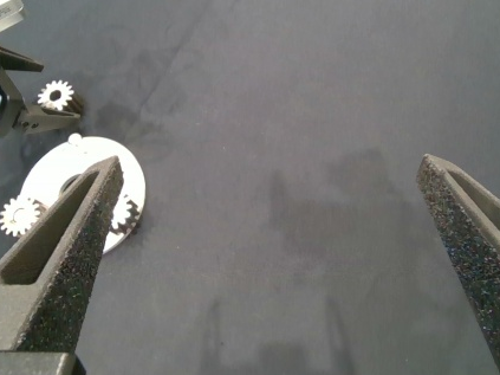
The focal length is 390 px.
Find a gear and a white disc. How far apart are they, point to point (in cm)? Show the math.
Gear: at (23, 209), depth ≈ 40.7 cm
White disc: at (70, 159), depth ≈ 42.5 cm
Difference across the image ≈ 7.0 cm
Depth difference = 42.5 - 40.7 = 1.8 cm
Straight-line distance = √(difference across the image² + depth difference²) = √(7.0² + 1.8²) = 7.2 cm
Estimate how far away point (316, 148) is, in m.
0.411
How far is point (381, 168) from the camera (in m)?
0.396
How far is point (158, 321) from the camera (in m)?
0.365
